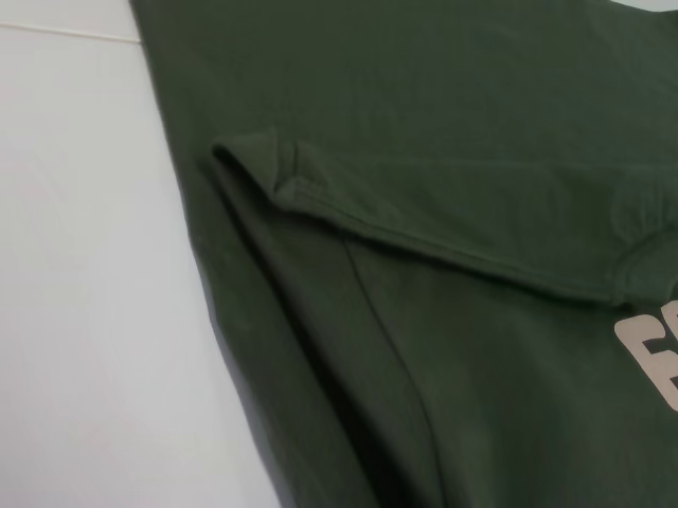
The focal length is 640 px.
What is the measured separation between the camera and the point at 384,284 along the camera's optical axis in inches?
9.90

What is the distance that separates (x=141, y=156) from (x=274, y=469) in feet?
0.440

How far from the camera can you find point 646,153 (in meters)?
0.402

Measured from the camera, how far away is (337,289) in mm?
240

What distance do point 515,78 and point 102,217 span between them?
276 millimetres

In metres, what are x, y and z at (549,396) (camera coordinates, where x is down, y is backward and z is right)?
(0.054, -0.250, 0.084)

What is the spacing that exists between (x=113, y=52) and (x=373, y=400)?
19.2 cm

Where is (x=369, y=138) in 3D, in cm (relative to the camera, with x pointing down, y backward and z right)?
(-5.8, -31.4, 1.8)

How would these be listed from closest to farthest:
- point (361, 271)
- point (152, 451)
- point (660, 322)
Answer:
point (152, 451) < point (361, 271) < point (660, 322)

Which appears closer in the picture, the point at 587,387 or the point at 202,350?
the point at 202,350

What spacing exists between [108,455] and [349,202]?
0.123m

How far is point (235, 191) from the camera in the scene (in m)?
0.251

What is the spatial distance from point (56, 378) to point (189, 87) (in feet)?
0.481

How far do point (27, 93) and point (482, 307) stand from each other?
20.1cm

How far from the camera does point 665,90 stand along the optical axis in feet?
1.540

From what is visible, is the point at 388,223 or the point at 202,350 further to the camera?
the point at 388,223

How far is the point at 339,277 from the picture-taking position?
0.245 metres

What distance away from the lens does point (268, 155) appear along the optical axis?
0.778ft

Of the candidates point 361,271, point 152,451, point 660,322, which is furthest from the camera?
point 660,322

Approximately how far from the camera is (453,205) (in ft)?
0.976

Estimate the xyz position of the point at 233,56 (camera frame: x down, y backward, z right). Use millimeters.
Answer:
(-97, -313, -47)

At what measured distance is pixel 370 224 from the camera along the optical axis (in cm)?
25.4
